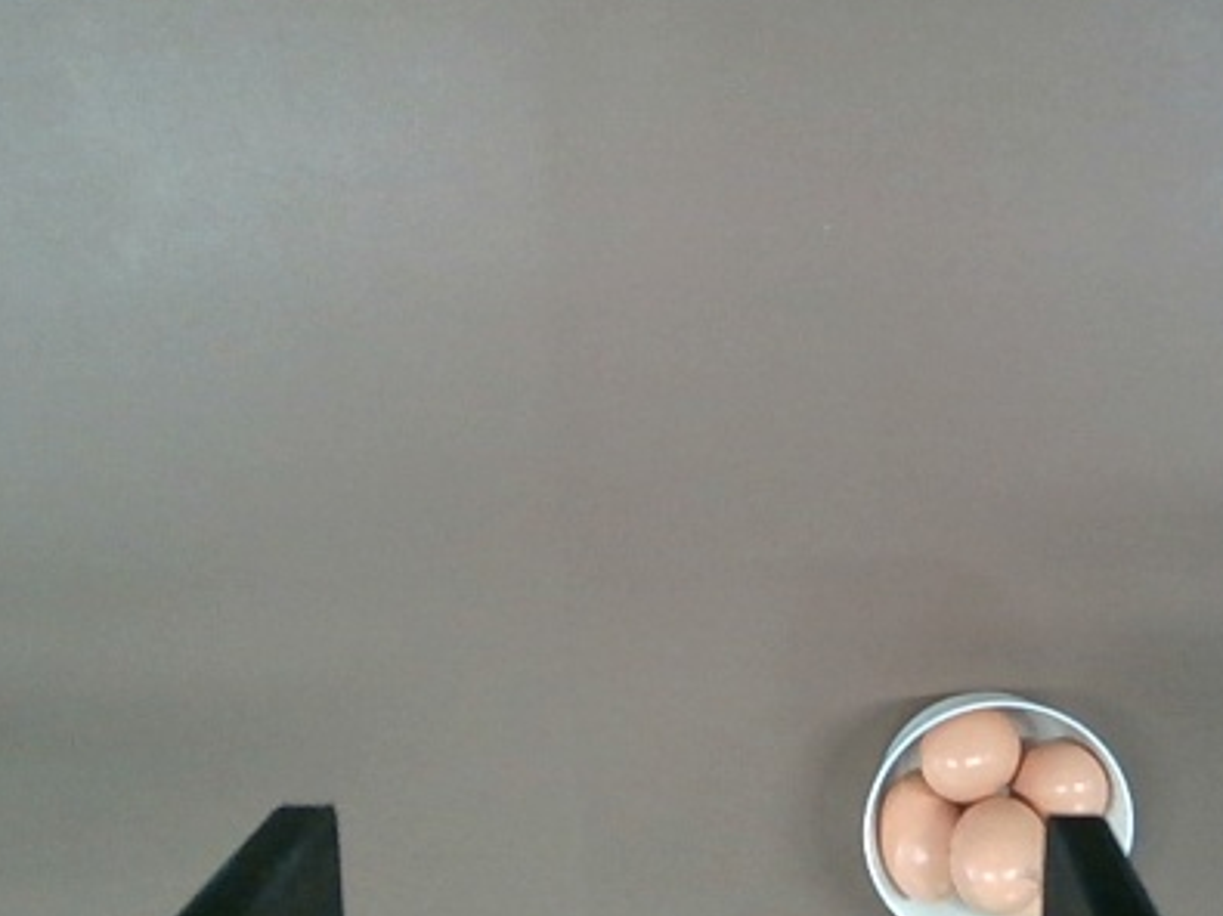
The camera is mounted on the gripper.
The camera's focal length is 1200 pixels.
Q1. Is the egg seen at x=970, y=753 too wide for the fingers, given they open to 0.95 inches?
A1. yes

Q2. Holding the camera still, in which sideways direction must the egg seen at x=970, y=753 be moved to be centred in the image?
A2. left

